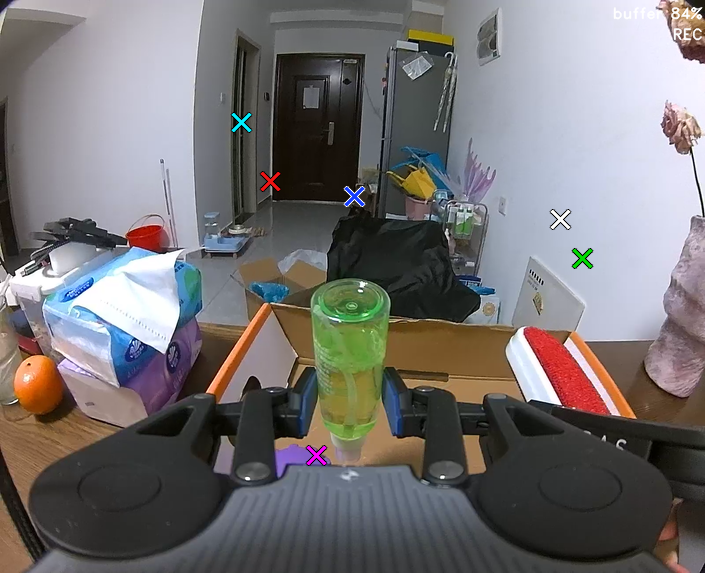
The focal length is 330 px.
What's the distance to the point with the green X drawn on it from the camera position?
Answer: It's 0.87m away.
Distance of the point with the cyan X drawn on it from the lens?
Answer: It's about 3.06m away.
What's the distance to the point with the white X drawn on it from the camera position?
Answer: Close to 1.00m.
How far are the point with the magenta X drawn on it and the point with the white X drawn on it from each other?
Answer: That's roughly 1.17m.
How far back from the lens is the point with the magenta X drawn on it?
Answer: That's 0.22m.
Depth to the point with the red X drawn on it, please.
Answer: The camera is 4.21m from the point with the red X drawn on it.
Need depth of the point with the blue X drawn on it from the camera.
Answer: It's about 4.29m away.
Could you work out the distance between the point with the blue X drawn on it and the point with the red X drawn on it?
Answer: Best guess: 1.17m.
